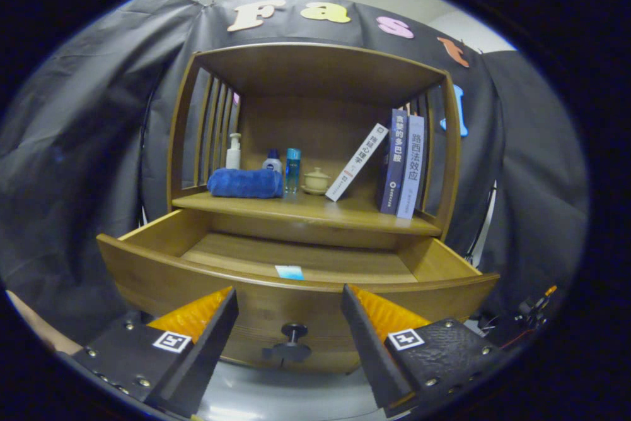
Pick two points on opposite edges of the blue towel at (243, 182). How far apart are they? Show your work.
True span ≈ 16.7 cm
Edge pixels: (207, 182), (282, 183)
Span in the image = √((282 - 207)² + (183 - 182)²) = 75 px
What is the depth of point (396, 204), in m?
0.413
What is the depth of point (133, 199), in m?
0.616
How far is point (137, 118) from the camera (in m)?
0.546
